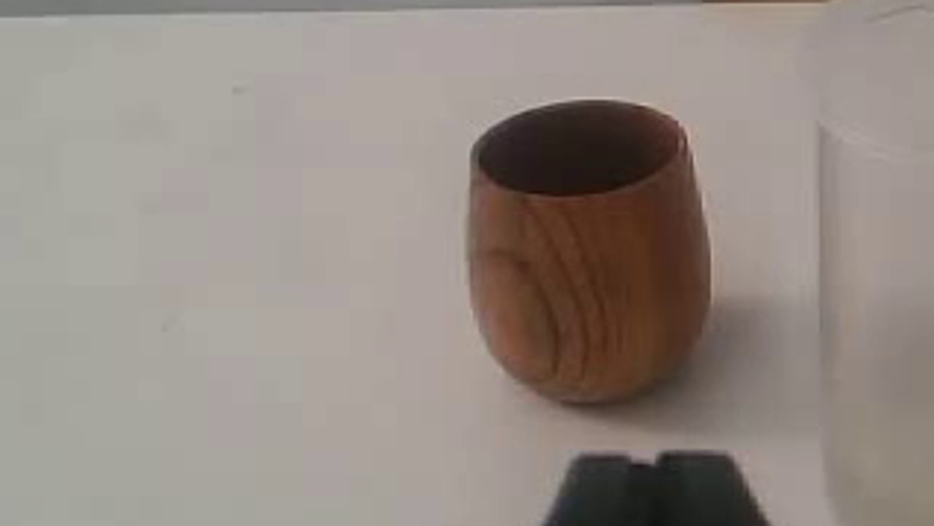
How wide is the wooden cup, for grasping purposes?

7.1 centimetres

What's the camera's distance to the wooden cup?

40.3 centimetres

